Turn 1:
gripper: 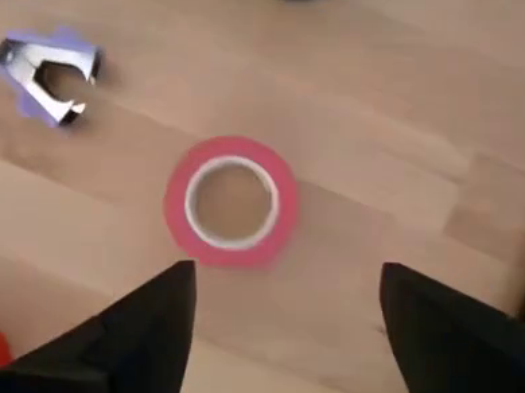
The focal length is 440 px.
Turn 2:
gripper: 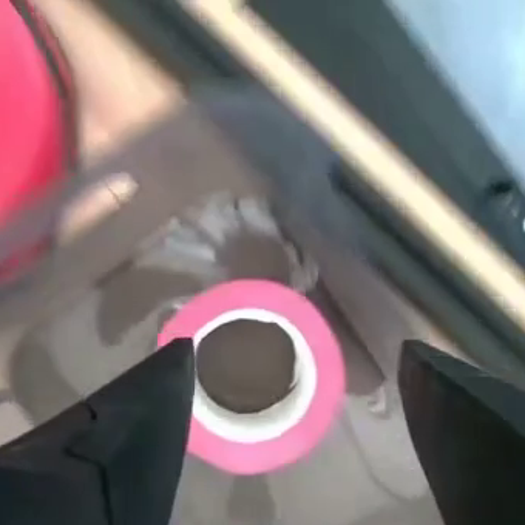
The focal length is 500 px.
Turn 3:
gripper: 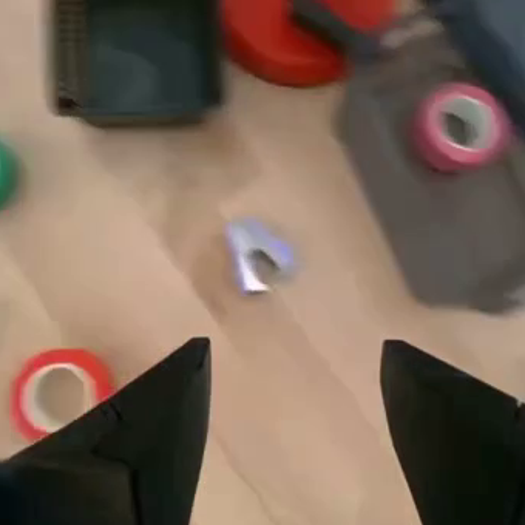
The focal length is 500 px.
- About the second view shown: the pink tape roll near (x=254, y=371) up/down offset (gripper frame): 4 centimetres down.
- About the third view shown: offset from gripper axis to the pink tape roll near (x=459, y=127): 15 centimetres to the right, 3 centimetres up.
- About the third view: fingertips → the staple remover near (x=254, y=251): 25 centimetres.
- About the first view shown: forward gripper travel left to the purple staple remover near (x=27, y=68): 12 centimetres.
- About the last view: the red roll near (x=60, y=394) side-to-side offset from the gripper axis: 14 centimetres to the left.
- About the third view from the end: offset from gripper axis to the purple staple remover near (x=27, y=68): 12 centimetres to the left, 4 centimetres up.
